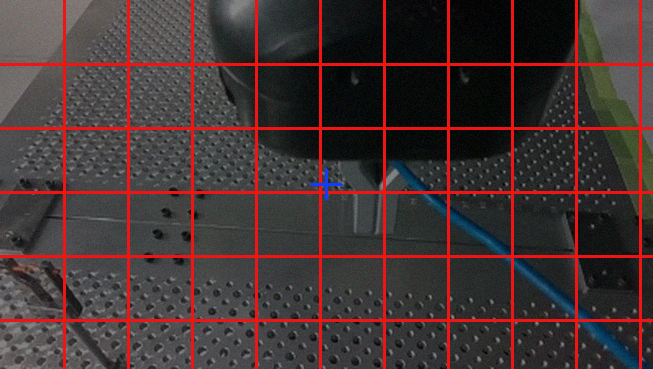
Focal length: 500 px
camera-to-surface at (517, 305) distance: 48.3 cm
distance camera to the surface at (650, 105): 69.0 cm
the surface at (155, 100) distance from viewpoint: 69.3 cm
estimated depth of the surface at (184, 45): 78.3 cm
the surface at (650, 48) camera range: 78.9 cm
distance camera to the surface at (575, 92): 70.7 cm
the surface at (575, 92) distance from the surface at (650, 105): 10.2 cm
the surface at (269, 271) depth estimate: 51.0 cm
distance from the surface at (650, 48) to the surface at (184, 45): 73.3 cm
